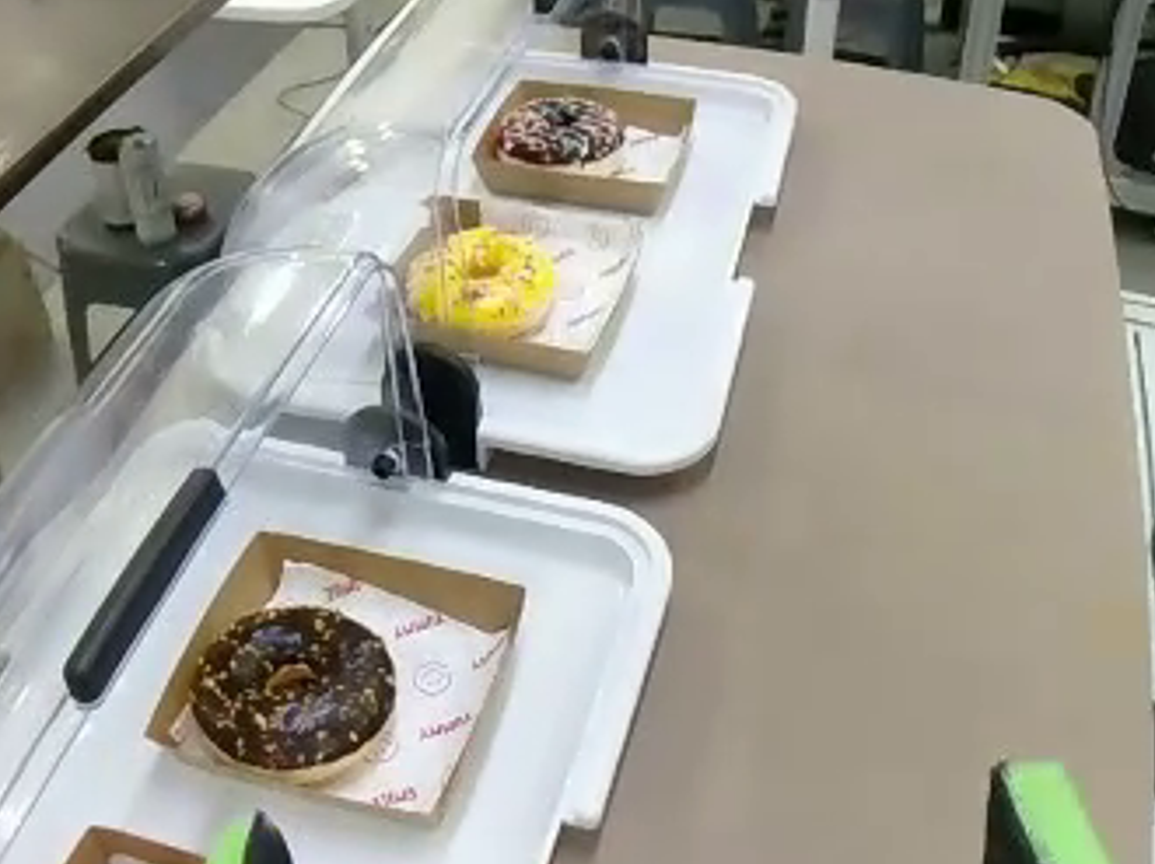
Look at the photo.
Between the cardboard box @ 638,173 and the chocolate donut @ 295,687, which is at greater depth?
the cardboard box
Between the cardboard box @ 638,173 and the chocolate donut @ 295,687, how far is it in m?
around 0.486 meters
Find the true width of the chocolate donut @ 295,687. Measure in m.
around 0.091 meters
